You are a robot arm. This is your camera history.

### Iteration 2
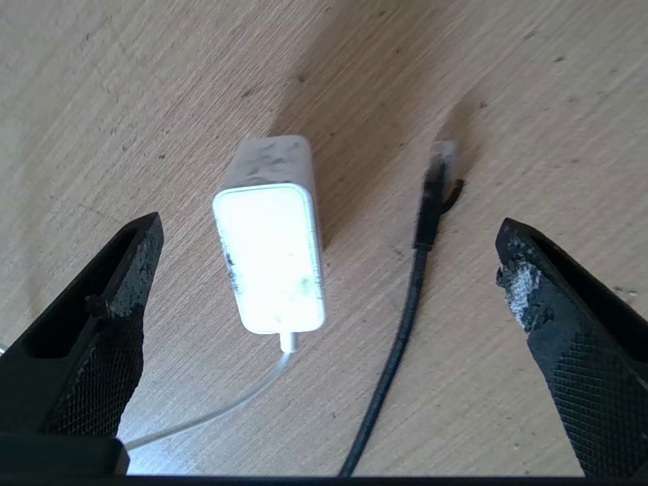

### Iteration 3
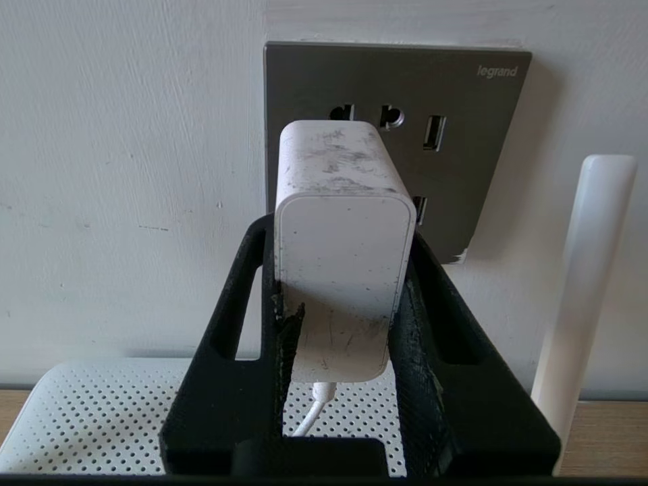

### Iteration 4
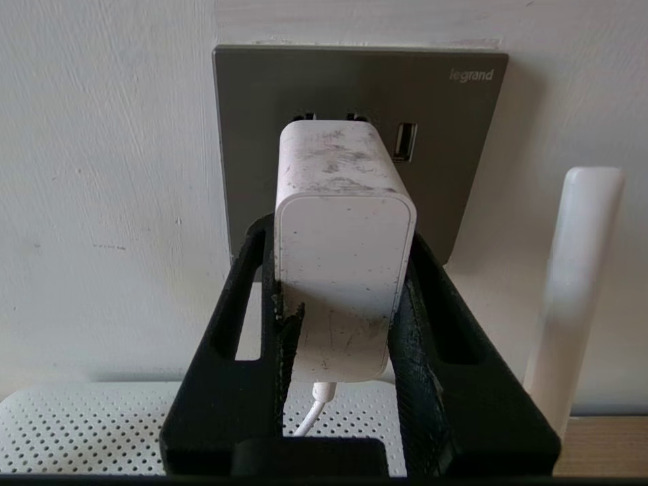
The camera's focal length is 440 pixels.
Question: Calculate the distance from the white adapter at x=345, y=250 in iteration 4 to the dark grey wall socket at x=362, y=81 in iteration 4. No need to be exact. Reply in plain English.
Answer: Measured point to point, the white adapter at x=345, y=250 in iteration 4 and the dark grey wall socket at x=362, y=81 in iteration 4 are 62 millimetres apart.

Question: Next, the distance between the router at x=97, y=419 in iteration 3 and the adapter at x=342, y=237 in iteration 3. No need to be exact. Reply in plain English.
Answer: The 3D distance between the router at x=97, y=419 in iteration 3 and the adapter at x=342, y=237 in iteration 3 comes to 164 millimetres.


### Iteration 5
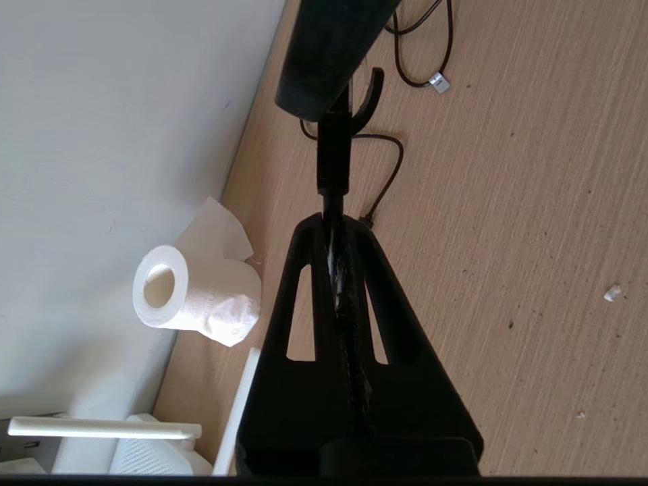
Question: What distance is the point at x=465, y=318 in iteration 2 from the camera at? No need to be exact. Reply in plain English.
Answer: The distance from the camera to the point at x=465, y=318 in iteration 2 is 189 millimetres.

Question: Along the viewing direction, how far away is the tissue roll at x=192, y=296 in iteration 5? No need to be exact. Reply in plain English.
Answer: The tissue roll at x=192, y=296 in iteration 5 is at a depth of 363 millimetres.

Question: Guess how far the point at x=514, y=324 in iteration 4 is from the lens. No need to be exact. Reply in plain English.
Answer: From where the picture was taken, the point at x=514, y=324 in iteration 4 is about 216 millimetres away.

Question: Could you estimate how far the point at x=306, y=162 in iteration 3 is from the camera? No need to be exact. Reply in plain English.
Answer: Relative to the camera, the point at x=306, y=162 in iteration 3 sits at a depth of 101 millimetres.

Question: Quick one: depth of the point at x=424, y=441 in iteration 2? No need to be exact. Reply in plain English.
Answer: The image puts the point at x=424, y=441 in iteration 2 at a depth of 205 millimetres.

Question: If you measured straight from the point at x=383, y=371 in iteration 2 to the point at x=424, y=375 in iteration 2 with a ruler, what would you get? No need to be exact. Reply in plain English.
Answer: A string stretched from the point at x=383, y=371 in iteration 2 to the point at x=424, y=375 in iteration 2 would measure 19 millimetres.

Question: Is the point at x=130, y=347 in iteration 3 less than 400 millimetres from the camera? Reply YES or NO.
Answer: YES

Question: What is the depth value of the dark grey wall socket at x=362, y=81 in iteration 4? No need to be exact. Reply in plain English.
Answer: The dark grey wall socket at x=362, y=81 in iteration 4 is at a depth of 132 millimetres.

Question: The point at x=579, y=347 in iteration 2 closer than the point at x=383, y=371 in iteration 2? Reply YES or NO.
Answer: YES

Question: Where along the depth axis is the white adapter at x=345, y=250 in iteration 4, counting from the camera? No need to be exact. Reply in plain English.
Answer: The white adapter at x=345, y=250 in iteration 4 sits 96 millimetres from the camera.

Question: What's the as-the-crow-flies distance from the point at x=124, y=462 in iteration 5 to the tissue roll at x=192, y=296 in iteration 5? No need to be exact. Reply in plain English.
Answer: Between the point at x=124, y=462 in iteration 5 and the tissue roll at x=192, y=296 in iteration 5, the distance is 223 millimetres.

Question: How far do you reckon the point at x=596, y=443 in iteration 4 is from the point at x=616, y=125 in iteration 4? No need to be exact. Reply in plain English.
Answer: A string stretched from the point at x=596, y=443 in iteration 4 to the point at x=616, y=125 in iteration 4 would measure 180 millimetres.

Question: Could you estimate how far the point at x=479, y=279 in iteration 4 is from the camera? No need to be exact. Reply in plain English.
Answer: The point at x=479, y=279 in iteration 4 sits 198 millimetres from the camera.

